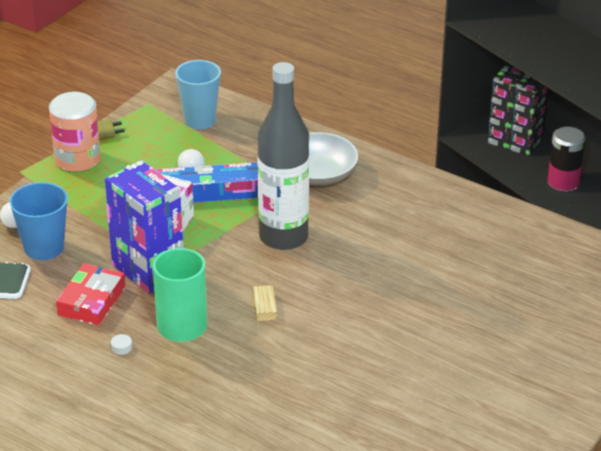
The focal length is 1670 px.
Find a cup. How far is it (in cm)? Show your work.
Position in the image: (40, 219)
Edge pixels: (38, 182), (38, 259)
Size in the image = 259 - 182 = 77 px
Actual size ≈ 11.6 cm
Distance from the camera = focal length * actual size / size in the image = 1670 * 11.6 / 77 = 251.6 cm
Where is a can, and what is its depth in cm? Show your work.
Position in the image: (74, 132)
Edge pixels: (71, 92), (78, 171)
Size in the image = sqrt((78 - 71)^2 + (171 - 92)^2) = 79 px
Actual size ≈ 12.6 cm
Distance from the camera = focal length * actual size / size in the image = 1670 * 12.6 / 79 = 266.4 cm
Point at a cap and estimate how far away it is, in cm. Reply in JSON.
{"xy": [121, 344], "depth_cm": 234.4}
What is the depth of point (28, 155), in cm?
405.4
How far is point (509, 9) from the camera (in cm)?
347.0
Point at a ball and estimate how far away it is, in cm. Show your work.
Position in the image: (191, 159)
Edge pixels: (178, 159), (202, 157)
Size in the image = sqrt((202 - 178)^2 + (159 - 157)^2) = 24 px
Actual size ≈ 3.9 cm
Distance from the camera = focal length * actual size / size in the image = 1670 * 3.9 / 24 = 271.4 cm
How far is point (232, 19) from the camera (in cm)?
456.2
